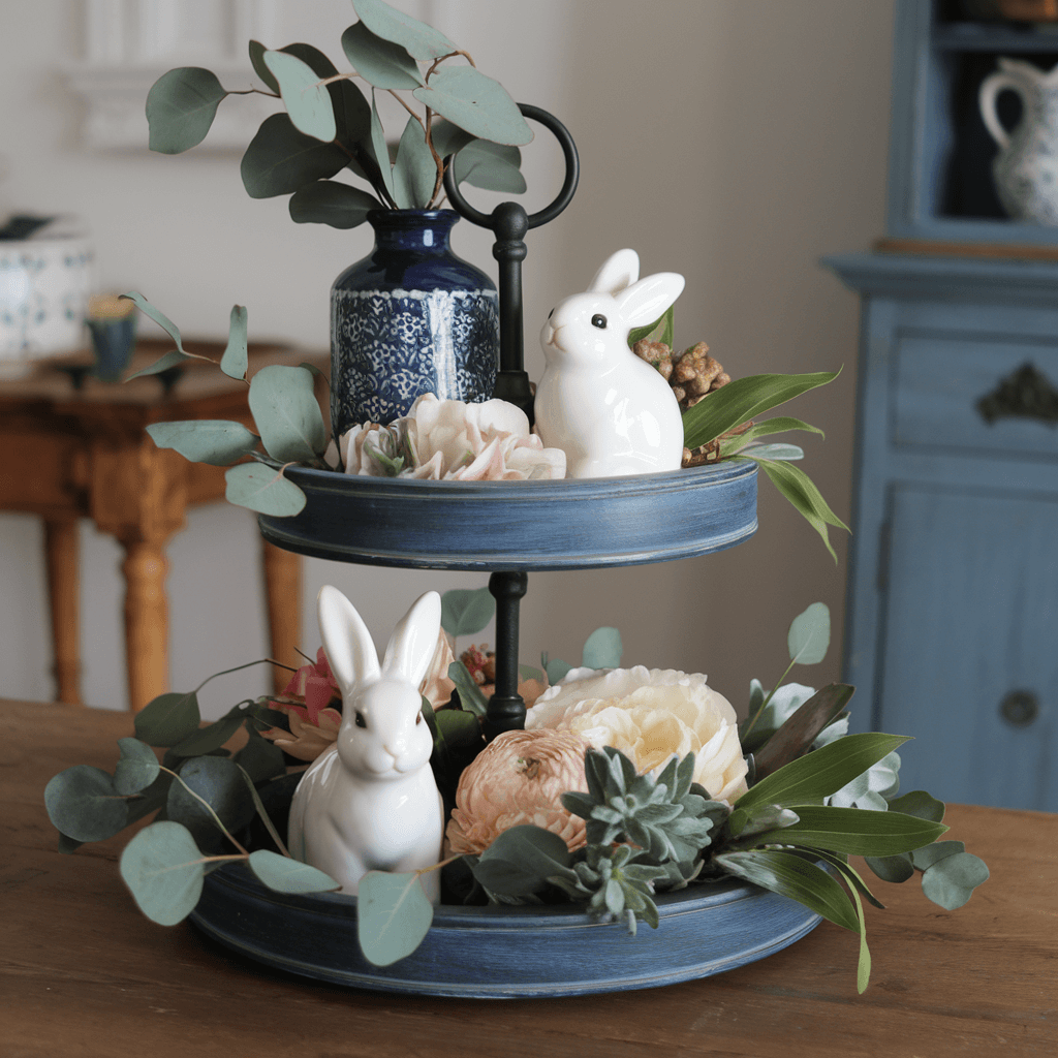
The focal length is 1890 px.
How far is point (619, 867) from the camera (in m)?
0.886
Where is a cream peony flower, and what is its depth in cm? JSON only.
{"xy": [651, 720], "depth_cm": 97.8}
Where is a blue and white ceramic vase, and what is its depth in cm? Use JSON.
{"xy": [409, 321], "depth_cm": 98.2}
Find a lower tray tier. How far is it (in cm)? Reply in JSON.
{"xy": [504, 939], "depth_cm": 90.0}
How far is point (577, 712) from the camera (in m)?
0.997
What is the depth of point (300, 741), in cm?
103.4
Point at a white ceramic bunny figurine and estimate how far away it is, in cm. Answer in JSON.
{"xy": [375, 753], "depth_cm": 90.6}
